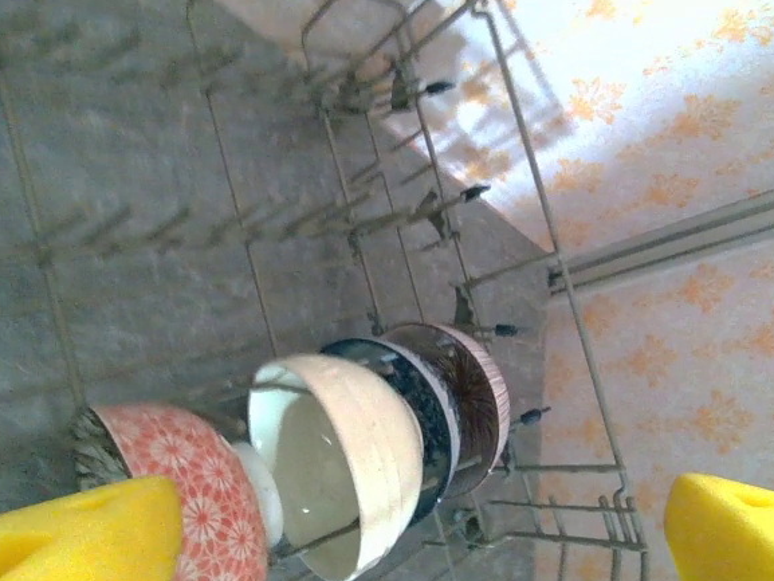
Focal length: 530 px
(1) Along the horizontal axis of the image, is the pink striped bowl located at (x=487, y=389) left or right of the cream bowl located at (x=357, y=448)?
(A) left
(B) right
Solution: B
(2) Given the fingertips' 35cm straight-line range, does the dark-banded bowl located at (x=431, y=403) lie out of range?
(A) Yes
(B) No
Solution: B
